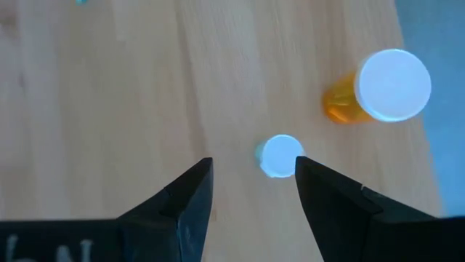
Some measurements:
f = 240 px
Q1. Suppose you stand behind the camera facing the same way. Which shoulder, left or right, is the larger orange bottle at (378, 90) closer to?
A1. Right

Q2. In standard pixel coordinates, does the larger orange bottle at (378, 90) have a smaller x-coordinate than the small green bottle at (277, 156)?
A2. No

